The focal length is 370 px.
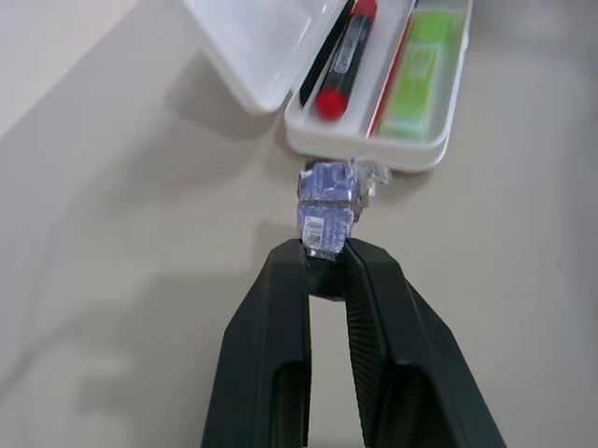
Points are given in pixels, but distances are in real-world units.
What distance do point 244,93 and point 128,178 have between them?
0.261 ft

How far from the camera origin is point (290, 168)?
0.639 ft

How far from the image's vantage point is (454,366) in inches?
2.40

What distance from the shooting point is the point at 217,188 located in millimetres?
191

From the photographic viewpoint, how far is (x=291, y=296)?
0.227 ft

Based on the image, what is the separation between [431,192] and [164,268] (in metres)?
0.127

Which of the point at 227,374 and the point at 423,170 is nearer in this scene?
the point at 227,374

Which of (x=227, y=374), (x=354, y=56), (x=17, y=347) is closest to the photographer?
(x=227, y=374)

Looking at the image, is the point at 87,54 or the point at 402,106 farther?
the point at 87,54

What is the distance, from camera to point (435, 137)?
17.4 centimetres

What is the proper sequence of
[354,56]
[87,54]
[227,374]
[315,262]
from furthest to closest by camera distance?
[87,54] → [354,56] → [315,262] → [227,374]

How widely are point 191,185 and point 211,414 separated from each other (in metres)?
0.154

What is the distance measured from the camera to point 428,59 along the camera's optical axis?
210mm

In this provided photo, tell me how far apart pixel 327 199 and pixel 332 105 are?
0.106 metres

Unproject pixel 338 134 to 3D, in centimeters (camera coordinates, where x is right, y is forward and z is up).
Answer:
(2.1, 18.5, 4.6)

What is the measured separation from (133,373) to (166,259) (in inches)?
1.99

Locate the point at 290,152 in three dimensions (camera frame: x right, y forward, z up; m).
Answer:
(-0.004, 0.201, 0.040)

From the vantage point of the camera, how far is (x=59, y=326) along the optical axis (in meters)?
0.161

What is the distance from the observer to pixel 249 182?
0.191 meters

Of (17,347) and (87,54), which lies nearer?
(17,347)

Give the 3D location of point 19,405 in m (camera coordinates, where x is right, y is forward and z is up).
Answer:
(-0.109, 0.144, -0.070)

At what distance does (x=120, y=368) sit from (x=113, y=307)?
28mm

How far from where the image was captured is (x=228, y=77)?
0.177m
